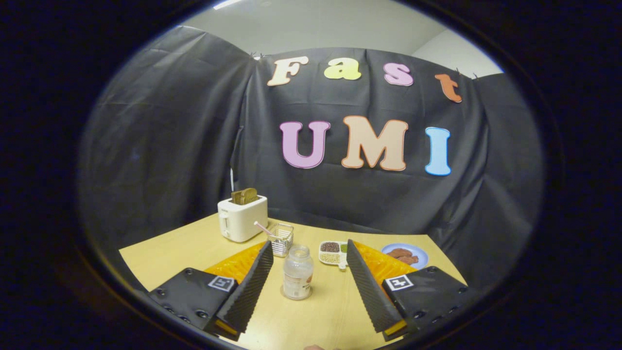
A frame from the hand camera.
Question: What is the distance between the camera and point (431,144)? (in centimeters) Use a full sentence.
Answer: The camera is separated from point (431,144) by 63.2 cm.

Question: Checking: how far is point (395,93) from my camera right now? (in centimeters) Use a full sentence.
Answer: The z-distance from the camera to point (395,93) is 67.6 cm.

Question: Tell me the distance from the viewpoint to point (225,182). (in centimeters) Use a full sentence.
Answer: In this image, the depth of point (225,182) is roughly 96.2 cm.

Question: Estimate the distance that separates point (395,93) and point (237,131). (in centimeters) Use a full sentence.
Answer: The estimated distance from point (237,131) to point (395,93) is 104.9 cm.

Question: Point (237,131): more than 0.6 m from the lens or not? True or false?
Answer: True

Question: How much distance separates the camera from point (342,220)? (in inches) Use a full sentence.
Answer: Measured from the camera, point (342,220) is 32.8 in away.

